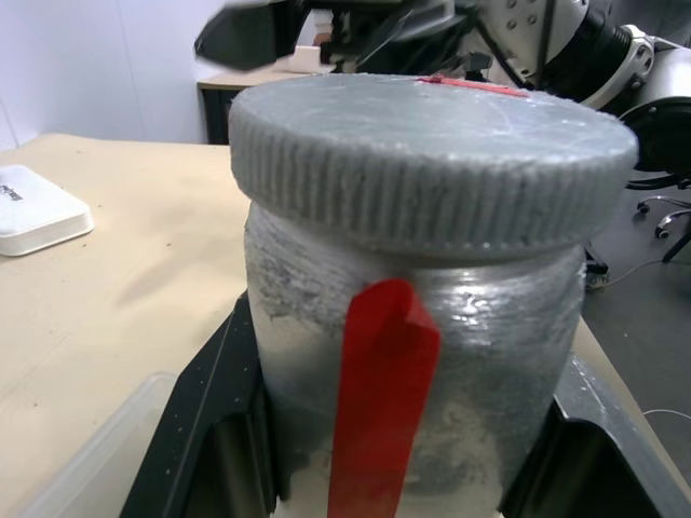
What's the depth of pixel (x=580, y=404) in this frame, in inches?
2.4

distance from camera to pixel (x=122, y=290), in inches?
12.3

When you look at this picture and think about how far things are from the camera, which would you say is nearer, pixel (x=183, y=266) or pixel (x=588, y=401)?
pixel (x=588, y=401)

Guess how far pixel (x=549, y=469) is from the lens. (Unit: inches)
2.5

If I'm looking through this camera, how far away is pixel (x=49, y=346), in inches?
10.2

